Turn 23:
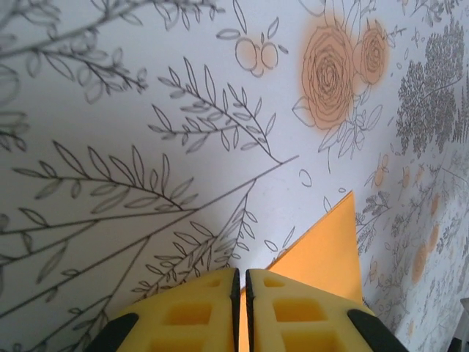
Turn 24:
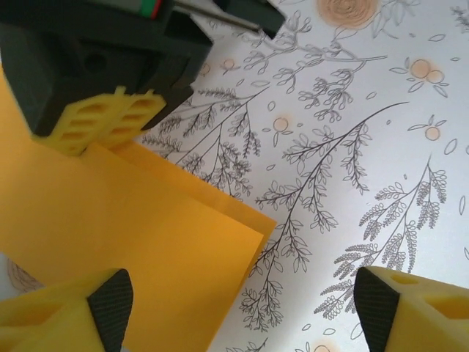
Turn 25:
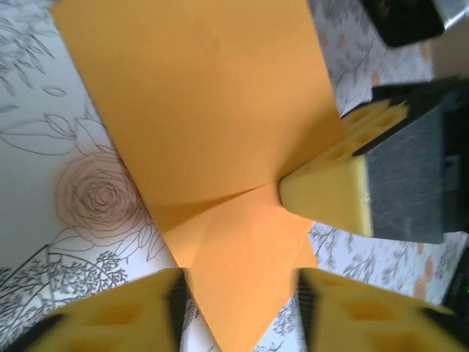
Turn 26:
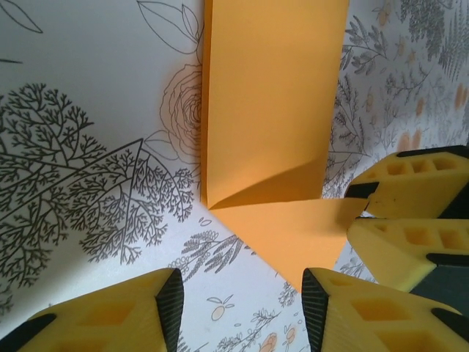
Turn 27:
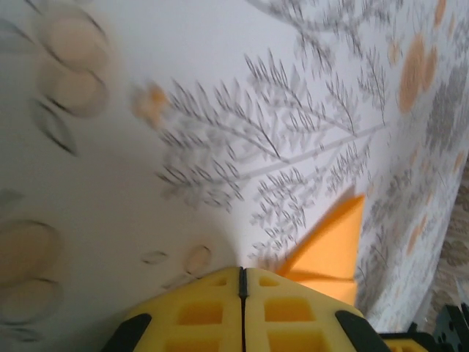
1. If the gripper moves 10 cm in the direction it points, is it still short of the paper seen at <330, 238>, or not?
No
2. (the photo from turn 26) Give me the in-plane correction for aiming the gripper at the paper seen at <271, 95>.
1.5 cm right; 4.6 cm up
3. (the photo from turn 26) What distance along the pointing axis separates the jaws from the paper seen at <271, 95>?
7.3 cm
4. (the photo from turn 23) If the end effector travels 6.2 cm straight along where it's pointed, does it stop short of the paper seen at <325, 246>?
No
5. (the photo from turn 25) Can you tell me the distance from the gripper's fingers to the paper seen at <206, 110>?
7.0 cm
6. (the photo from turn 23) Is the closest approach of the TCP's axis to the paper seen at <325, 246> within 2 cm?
No
